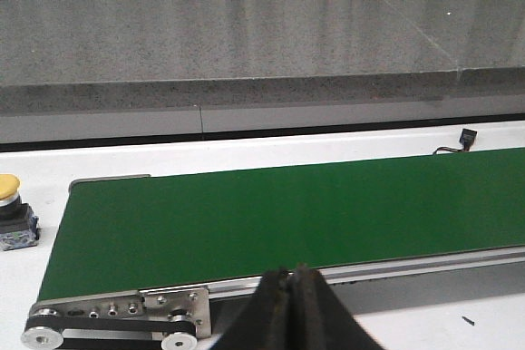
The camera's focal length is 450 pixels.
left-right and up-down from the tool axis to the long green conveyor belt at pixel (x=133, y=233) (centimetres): left: 14, then down: 10
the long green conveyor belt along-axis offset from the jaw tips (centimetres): 27
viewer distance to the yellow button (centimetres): 44
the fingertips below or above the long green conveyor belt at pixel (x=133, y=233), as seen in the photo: below
